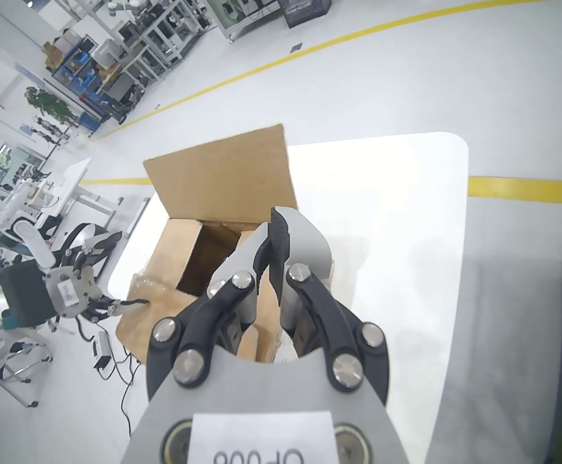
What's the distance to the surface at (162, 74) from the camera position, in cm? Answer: 433.2 centimeters
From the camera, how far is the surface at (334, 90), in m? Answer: 1.502 meters
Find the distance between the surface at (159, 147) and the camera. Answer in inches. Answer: 108.7 inches
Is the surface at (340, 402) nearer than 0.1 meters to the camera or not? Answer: Yes
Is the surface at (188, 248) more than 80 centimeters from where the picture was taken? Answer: No
